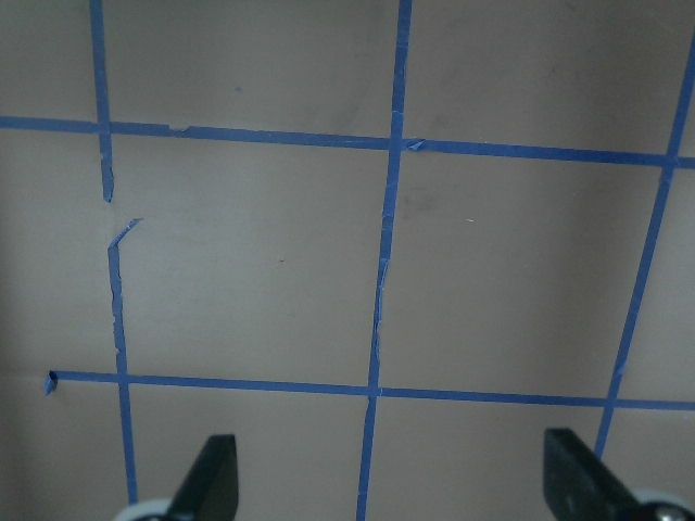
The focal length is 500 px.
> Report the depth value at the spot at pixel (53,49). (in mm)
396 millimetres.
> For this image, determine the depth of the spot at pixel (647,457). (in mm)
515 millimetres.
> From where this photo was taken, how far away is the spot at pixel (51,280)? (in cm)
45.5 centimetres.
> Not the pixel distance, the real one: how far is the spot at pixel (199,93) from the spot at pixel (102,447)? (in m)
0.363 metres.
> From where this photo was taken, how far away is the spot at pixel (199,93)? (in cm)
40.7 centimetres.
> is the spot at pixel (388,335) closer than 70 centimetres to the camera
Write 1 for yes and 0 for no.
1
